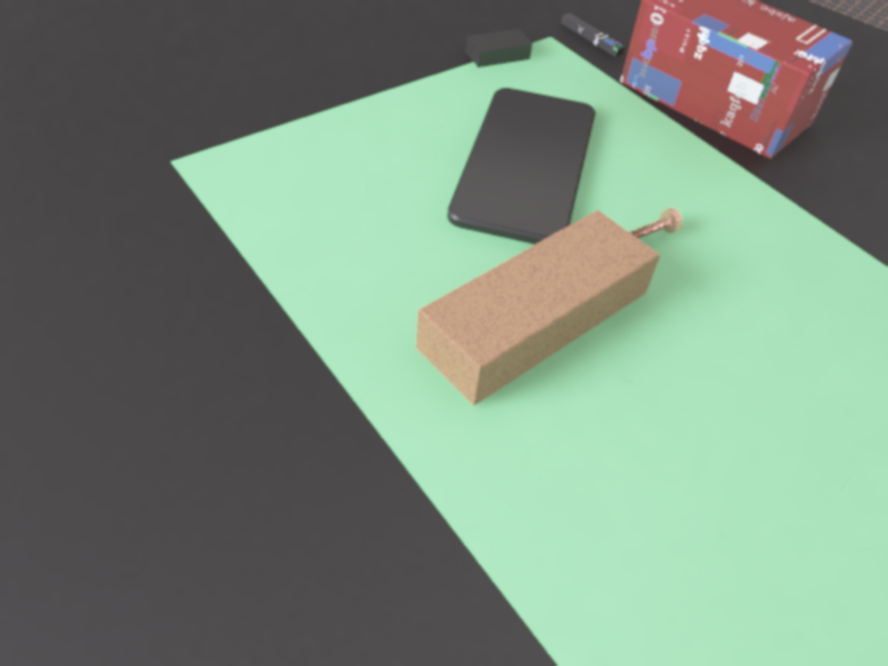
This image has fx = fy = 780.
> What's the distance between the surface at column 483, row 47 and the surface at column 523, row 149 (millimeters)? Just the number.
117
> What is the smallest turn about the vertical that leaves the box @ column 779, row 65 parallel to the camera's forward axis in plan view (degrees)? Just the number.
50
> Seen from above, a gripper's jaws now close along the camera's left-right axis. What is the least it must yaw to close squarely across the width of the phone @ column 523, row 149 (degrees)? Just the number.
10
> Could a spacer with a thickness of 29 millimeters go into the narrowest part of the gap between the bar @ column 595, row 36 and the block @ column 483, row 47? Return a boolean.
True
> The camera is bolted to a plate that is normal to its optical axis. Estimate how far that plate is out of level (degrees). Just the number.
41
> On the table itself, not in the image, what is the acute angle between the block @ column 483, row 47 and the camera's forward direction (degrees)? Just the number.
64
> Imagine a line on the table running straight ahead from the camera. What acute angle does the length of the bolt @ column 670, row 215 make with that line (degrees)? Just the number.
55
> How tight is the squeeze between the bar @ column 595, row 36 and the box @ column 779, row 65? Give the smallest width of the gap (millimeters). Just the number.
23
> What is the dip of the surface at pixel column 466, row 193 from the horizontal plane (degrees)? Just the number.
0
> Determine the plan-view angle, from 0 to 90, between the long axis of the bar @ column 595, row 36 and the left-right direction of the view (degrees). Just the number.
52
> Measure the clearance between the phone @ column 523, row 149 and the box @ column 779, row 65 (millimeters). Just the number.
52
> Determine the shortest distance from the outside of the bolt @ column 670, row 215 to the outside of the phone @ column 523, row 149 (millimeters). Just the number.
33
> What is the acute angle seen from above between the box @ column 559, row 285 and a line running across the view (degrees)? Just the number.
40
